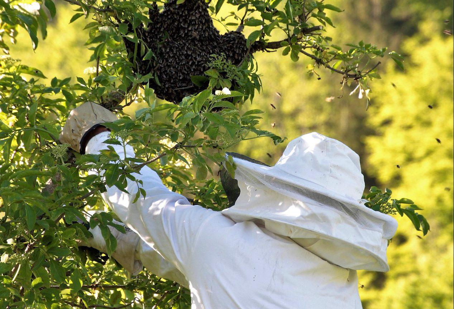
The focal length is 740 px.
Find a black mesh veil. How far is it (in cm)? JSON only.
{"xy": [231, 181], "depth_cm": 178.6}
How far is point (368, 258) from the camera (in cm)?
159.5
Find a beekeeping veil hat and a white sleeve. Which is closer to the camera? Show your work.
Beekeeping veil hat: at (312, 202), depth ≈ 155.0 cm
White sleeve: at (155, 210), depth ≈ 170.6 cm
Comparison: 155.0 < 170.6
Answer: beekeeping veil hat
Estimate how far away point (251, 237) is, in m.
1.614
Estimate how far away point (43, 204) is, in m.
1.598
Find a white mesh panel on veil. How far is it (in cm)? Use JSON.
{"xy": [321, 201], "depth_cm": 155.5}
